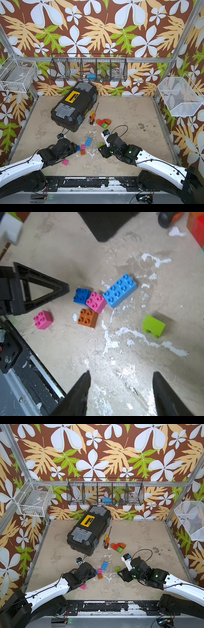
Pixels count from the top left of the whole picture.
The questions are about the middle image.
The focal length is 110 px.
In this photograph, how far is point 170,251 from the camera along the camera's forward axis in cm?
20.7

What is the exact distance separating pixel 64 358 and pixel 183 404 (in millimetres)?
251

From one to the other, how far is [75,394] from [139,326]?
160mm

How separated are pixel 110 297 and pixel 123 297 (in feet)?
0.08

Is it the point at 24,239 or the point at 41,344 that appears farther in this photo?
the point at 24,239

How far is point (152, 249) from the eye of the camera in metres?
0.23

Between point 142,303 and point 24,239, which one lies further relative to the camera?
point 24,239

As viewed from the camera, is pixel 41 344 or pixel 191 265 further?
pixel 41 344

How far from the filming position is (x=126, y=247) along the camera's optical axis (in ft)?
0.84

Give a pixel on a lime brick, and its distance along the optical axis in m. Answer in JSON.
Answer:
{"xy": [152, 325], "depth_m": 0.165}

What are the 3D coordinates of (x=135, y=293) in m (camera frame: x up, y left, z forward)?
(0.039, -0.069, 0.223)

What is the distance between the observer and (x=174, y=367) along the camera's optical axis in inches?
6.52

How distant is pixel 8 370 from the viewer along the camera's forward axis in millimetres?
334

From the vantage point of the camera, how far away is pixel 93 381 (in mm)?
226

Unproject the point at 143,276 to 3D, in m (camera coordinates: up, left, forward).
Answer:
(0.071, -0.085, 0.223)

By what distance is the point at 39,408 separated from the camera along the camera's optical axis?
269mm

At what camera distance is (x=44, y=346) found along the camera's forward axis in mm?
306

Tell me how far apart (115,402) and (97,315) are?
15.3cm
